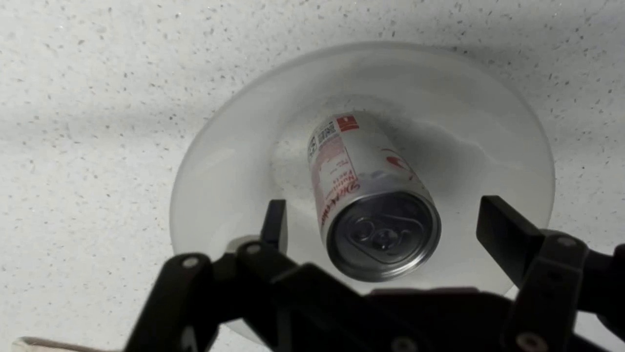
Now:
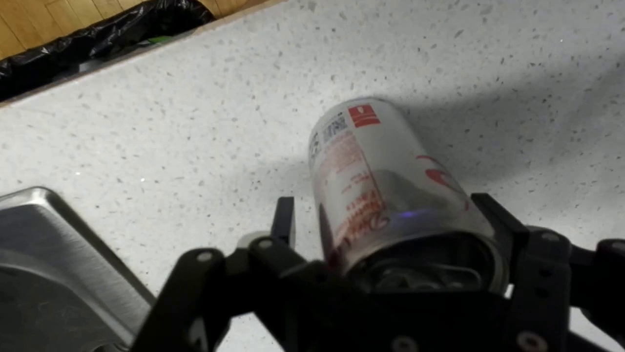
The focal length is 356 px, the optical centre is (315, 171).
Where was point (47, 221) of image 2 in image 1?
out of view
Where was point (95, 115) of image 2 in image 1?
out of view
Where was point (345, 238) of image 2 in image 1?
moved
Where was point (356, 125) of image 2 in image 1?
moved
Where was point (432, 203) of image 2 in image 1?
moved
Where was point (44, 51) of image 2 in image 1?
out of view
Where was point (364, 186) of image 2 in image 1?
moved
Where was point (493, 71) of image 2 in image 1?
[119, 82]
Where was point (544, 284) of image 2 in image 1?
on the gripper
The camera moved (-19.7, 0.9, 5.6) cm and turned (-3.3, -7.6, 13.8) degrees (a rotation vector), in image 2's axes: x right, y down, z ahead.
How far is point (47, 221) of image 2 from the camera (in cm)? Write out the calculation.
In image 1: out of view, so can't triangulate
Depth by eye: about 20.6 cm
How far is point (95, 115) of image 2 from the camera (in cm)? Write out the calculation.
In image 1: out of view, so can't triangulate
Depth by eye: about 17.9 cm
